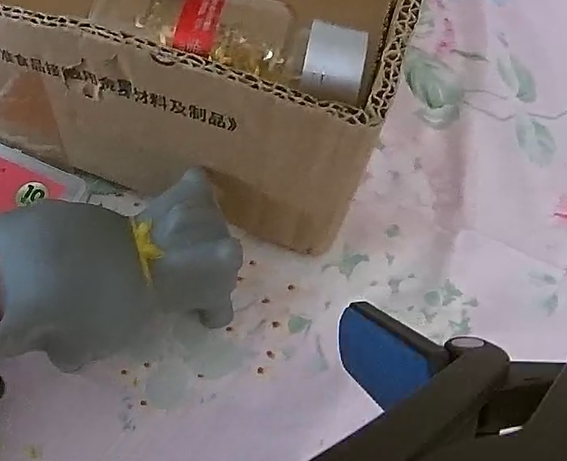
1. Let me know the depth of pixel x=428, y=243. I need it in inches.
8.6
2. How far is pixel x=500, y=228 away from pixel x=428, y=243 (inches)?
1.3
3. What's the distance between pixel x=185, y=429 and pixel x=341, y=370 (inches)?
2.1
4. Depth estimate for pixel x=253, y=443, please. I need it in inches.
7.1
